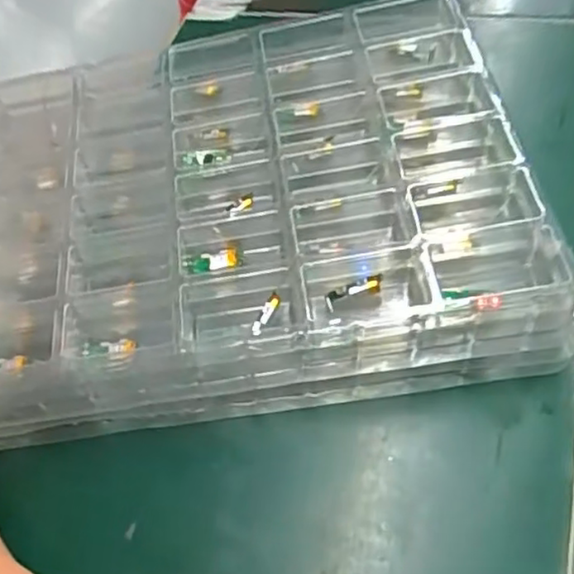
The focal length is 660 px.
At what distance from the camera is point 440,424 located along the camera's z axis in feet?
1.010

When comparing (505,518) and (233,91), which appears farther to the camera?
(233,91)

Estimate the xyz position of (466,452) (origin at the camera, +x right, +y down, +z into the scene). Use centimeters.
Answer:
(8.0, 7.5, 29.7)

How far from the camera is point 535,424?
30.5 centimetres

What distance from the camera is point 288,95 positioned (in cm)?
42.6

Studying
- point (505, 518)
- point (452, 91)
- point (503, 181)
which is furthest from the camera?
point (452, 91)

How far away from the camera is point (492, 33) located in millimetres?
499

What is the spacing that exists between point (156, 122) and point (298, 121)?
8.7 centimetres

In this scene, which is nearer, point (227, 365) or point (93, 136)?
point (227, 365)

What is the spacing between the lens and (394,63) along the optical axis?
428 millimetres

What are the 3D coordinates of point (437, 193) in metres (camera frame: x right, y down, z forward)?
(0.074, -0.044, 0.353)

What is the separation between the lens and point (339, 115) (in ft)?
1.297

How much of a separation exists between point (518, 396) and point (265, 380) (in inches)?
4.67

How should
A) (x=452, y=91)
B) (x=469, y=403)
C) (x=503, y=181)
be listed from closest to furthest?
(x=469, y=403), (x=503, y=181), (x=452, y=91)

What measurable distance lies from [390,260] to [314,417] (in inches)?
3.25

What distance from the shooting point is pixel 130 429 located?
0.313 meters

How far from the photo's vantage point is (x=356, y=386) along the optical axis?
1.047ft

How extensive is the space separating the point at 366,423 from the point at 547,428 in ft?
0.262

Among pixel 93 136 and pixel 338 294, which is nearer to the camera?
pixel 338 294

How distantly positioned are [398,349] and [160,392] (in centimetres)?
11.2

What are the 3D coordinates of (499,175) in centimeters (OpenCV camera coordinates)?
(10.2, -5.2, 34.7)

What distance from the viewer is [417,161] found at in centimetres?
38.0

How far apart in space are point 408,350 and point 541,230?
0.080m
